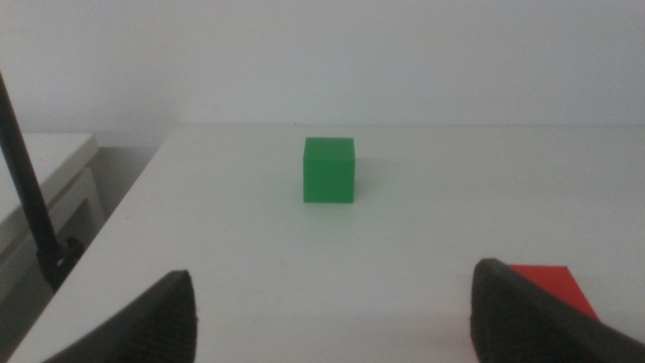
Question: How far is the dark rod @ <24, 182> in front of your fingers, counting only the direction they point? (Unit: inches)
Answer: 11

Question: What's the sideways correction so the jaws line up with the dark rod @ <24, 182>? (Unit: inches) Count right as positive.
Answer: -11

